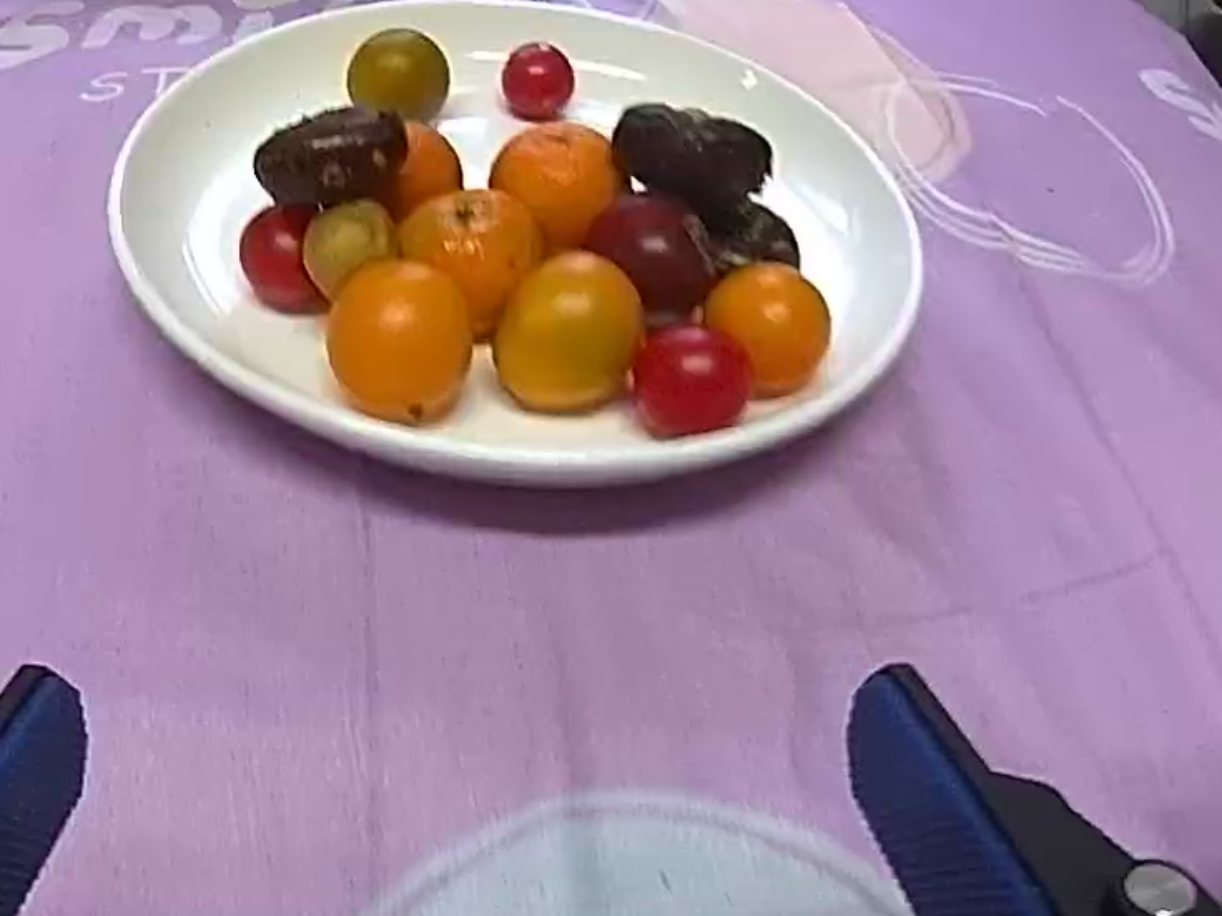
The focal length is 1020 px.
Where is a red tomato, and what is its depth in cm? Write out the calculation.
Position in the image: (687, 379)
Edge pixels: (631, 388), (749, 368)
Size in the image = √((749 − 631)² + (388 − 368)²) = 120 px
True size ≈ 3.1 cm
Depth = focal length × true size / size in the image = 1020 × 3.1 / 120 = 26.4 cm
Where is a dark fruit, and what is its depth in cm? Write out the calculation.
Position in the image: (649, 236)
Edge pixels: (614, 203), (704, 299)
Size in the image = √((704 − 614)² + (299 − 203)²) = 132 px
True size ≈ 3.7 cm
Depth = focal length × true size / size in the image = 1020 × 3.7 / 132 = 28.6 cm
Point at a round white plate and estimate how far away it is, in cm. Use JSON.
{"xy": [188, 192], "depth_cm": 32.2}
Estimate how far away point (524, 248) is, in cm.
27.8
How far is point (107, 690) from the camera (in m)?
0.215
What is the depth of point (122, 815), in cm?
19.5
